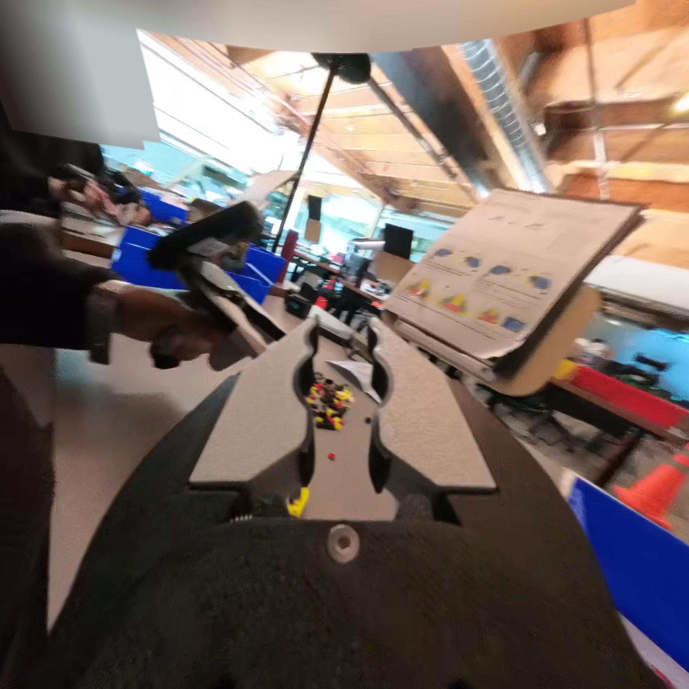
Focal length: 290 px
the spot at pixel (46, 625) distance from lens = 14.6 cm
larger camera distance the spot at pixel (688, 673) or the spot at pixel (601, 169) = The spot at pixel (601, 169)
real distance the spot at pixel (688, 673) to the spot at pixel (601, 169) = 475.4 cm
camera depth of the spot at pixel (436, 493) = 6.3 cm
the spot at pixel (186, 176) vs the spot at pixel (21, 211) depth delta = 301.6 cm
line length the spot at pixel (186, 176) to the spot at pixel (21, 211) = 372.8 cm
